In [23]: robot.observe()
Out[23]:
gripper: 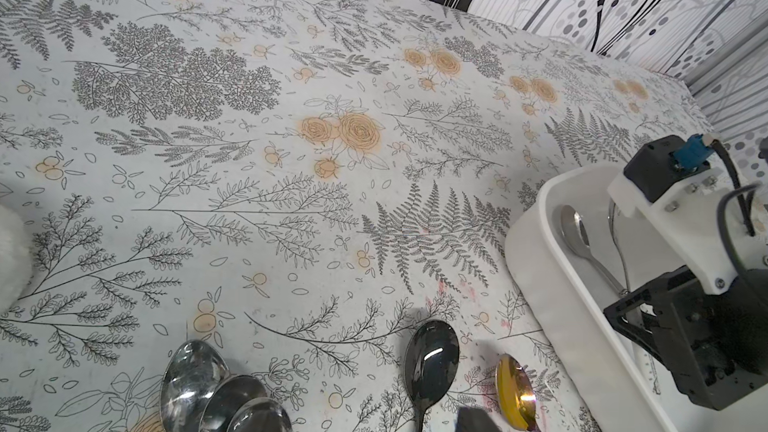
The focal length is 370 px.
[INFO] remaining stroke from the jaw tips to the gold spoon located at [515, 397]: 111 millimetres.
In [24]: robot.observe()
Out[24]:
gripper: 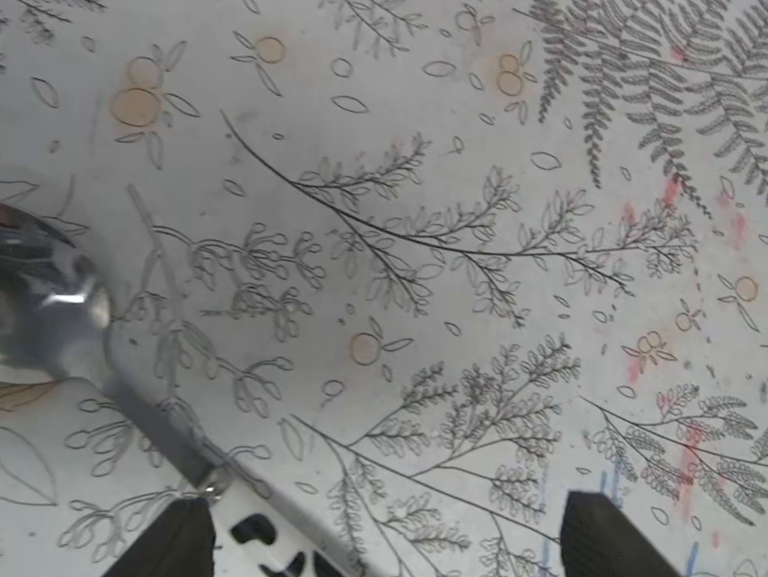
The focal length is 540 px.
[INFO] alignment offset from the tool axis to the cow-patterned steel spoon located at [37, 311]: 83 millimetres left, then 9 millimetres up.
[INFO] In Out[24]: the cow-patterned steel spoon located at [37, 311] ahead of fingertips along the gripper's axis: 44 millimetres.
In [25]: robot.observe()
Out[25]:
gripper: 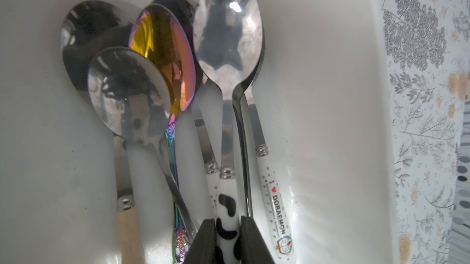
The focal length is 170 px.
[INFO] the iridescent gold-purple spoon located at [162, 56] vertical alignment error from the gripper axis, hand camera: 77 millimetres up.
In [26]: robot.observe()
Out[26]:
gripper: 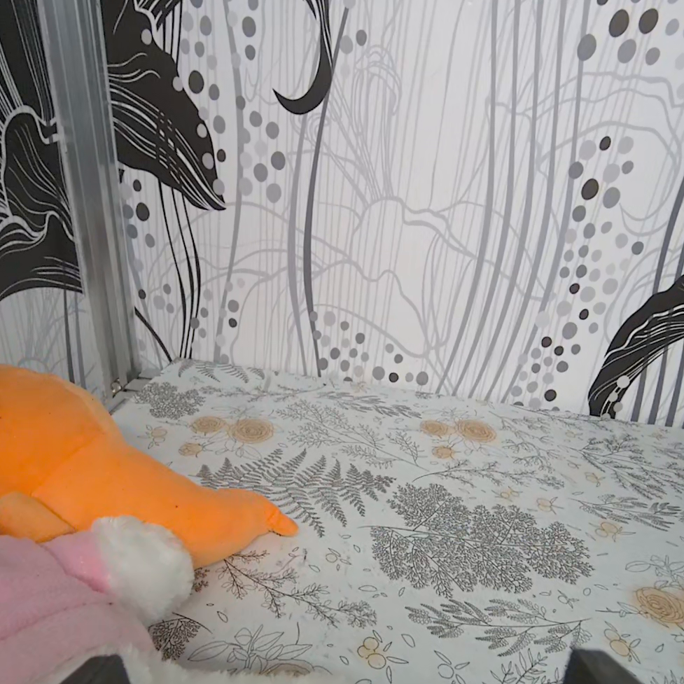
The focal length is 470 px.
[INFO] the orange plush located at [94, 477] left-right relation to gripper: Left.
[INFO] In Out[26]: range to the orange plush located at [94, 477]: 256 millimetres.
